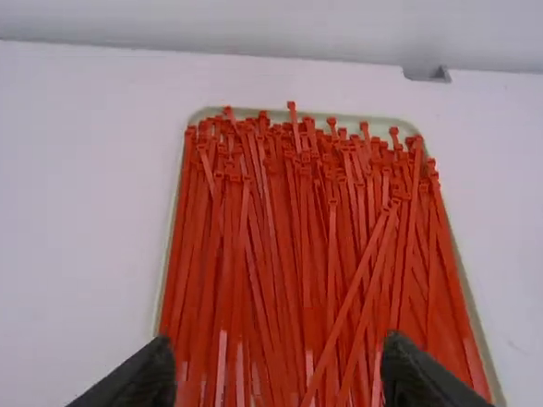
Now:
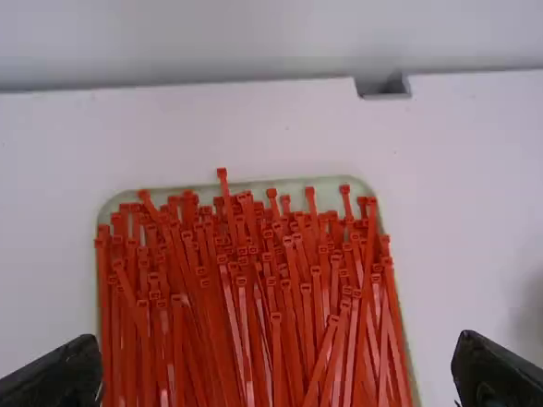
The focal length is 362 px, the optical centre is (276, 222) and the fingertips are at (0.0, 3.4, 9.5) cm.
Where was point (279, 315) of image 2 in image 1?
[335, 200]
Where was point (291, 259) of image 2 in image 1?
[347, 163]
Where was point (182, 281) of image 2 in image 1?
[252, 169]
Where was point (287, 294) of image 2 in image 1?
[343, 188]
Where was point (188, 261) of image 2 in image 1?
[259, 157]
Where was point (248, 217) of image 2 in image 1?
[312, 134]
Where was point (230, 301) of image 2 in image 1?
[292, 187]
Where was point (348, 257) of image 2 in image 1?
[398, 171]
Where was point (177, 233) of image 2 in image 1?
[252, 136]
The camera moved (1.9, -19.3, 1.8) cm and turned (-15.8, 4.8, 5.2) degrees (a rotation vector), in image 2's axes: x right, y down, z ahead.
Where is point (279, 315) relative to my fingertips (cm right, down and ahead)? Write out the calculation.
Same point in image 1: (335, 200)
Lens distortion: small
With the camera's turn undone = (335, 200) rotated by (15.8, -4.8, -5.2) degrees = (300, 92)
Shift in y = 92 - 315 = -223 px
Pixels from centre = 92 - 222 = -130 px
Depth = (focal length × move down - pixels from centre × move ahead) / shift = (362 × (-19.3) - (-130) × 1.8) / (-223) = (-6986.6 - (-234)) / (-223) = -6752.6 / (-223) = 30.3 cm
Right of the camera = (x - centre x) × depth / focal length = (279 - 276) × 30.3 / 362 = 0.3 cm
Down from the camera = (y - centre y) × depth / focal length = (315 - 222) × 30.3 / 362 = 7.8 cm
From the fingertips = (right, down, depth) - fingertips = (0.3, 7.8, 30.3) - (0.0, 3.4, 9.5) = (0.3, 4.4, 20.8) cm
Would the fingertips close on that exact spot? no
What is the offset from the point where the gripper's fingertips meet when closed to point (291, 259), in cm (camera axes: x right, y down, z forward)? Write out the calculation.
Same point in image 1: (347, 163)
Lens distortion: small
With the camera's turn undone = (347, 163) rotated by (15.8, -4.8, -5.2) degrees = (310, 49)
Shift in y = 49 - 259 = -210 px
Pixels from centre = 49 - 222 = -173 px
Depth = (focal length × move down - pixels from centre × move ahead) / shift = (362 × (-19.3) - (-173) × 1.8) / (-210) = (-6986.6 - (-311.4)) / (-210) = -6675.2 / (-210) = 31.8 cm
Right of the camera = (x - centre x) × depth / focal length = (291 - 276) × 31.8 / 362 = 1.3 cm
Down from the camera = (y - centre y) × depth / focal length = (259 - 222) × 31.8 / 362 = 3.3 cm
From the fingertips = (right, down, depth) - fingertips = (1.3, 3.3, 31.8) - (0.0, 3.4, 9.5) = (1.3, -0.1, 22.3) cm
Would the fingertips close on that exact spot? no
